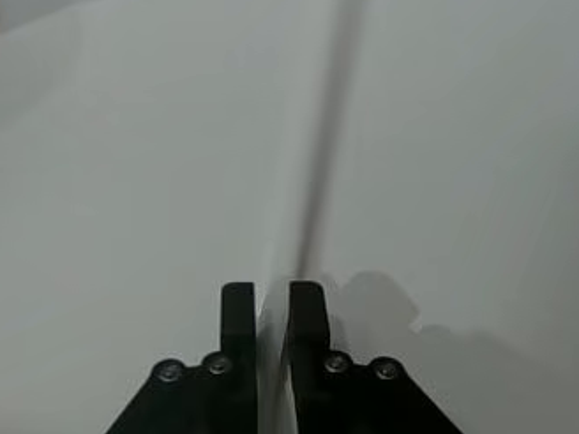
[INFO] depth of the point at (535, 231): 206 mm
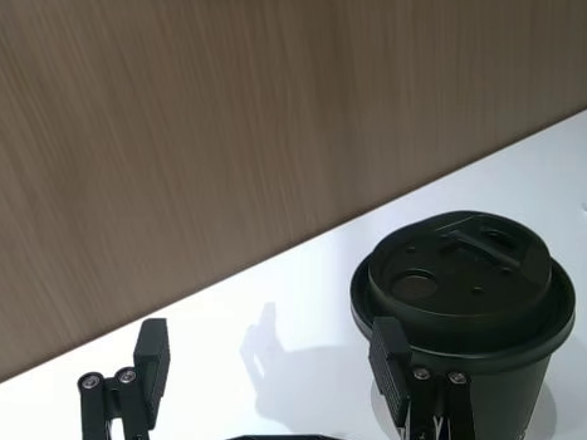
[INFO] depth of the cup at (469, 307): 177 mm
